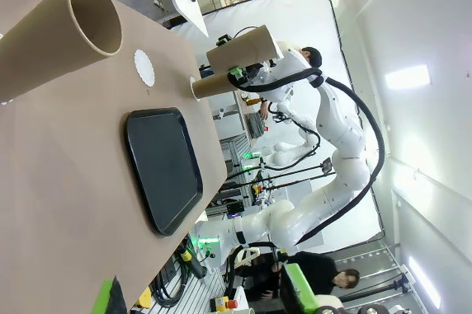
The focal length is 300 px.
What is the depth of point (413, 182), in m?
3.08
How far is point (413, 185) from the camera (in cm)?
308.0
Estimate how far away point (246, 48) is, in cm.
65.8
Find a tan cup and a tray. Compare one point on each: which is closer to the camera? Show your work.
Tan cup: at (71, 30), depth ≈ 20.3 cm
Tray: at (157, 138), depth ≈ 70.6 cm
Compare the depths: 20.3 < 70.6
Closer to the camera: tan cup
